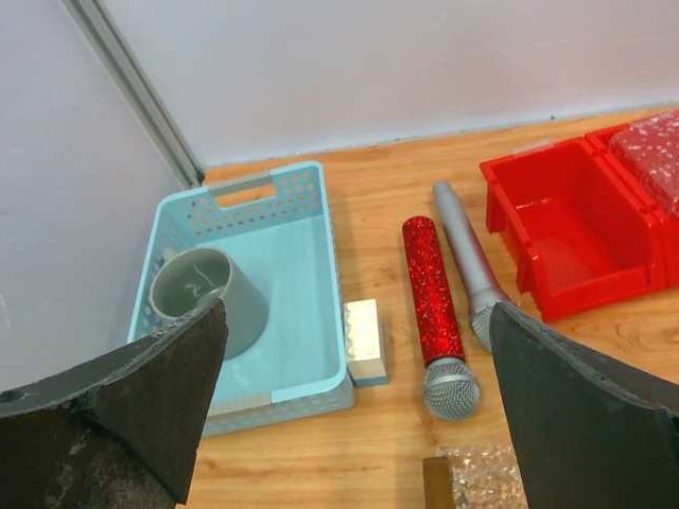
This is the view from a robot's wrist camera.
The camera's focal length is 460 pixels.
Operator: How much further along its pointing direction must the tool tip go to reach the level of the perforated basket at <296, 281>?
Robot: Looks like 9.6 in.
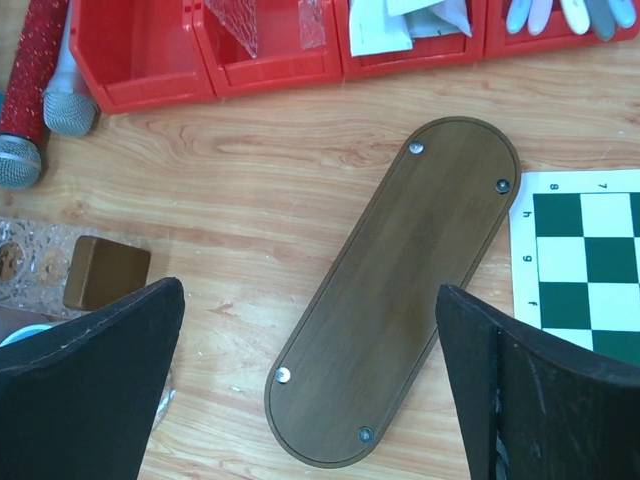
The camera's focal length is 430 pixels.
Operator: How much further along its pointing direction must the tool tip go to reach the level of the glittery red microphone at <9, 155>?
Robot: Looks like 9.6 in.
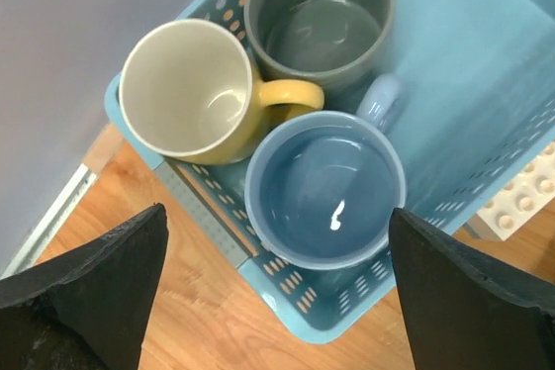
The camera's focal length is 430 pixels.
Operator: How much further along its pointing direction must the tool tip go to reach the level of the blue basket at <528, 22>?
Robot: Looks like 8.1 in.
